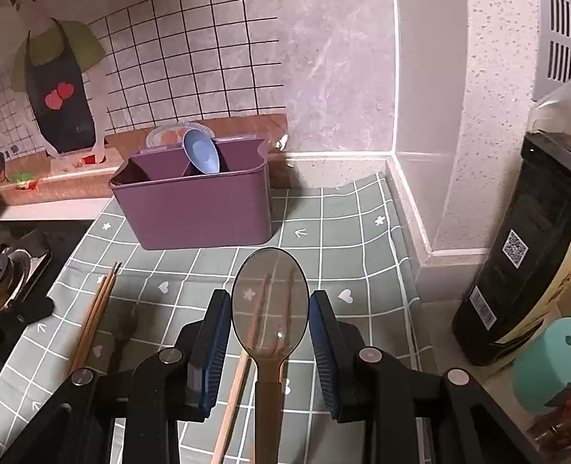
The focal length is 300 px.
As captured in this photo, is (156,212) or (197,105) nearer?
(156,212)

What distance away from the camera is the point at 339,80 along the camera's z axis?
34.5cm

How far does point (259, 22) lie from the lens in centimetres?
30.2

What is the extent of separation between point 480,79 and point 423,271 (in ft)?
0.556

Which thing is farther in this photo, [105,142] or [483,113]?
[105,142]

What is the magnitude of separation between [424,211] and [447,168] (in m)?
0.073

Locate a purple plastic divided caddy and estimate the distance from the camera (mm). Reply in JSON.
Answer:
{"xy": [198, 212], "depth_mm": 329}

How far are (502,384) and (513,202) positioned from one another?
0.166 meters

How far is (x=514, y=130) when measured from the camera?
0.546ft

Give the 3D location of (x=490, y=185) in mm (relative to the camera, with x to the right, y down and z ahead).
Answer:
(168, -36, 200)

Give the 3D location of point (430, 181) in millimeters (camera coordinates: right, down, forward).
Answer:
(138, -46, 257)

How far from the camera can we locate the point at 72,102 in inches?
14.97

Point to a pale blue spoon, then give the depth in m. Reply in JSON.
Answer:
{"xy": [200, 153], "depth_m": 0.346}

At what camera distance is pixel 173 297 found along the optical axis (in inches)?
12.21

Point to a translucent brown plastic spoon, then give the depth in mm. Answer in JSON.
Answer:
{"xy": [270, 304], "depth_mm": 137}

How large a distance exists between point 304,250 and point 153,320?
0.615ft

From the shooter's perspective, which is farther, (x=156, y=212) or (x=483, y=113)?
(x=156, y=212)

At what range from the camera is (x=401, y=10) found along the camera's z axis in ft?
0.855

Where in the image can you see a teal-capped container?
(554,363)

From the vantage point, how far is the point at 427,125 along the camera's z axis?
253mm

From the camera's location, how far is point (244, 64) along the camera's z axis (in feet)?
1.118
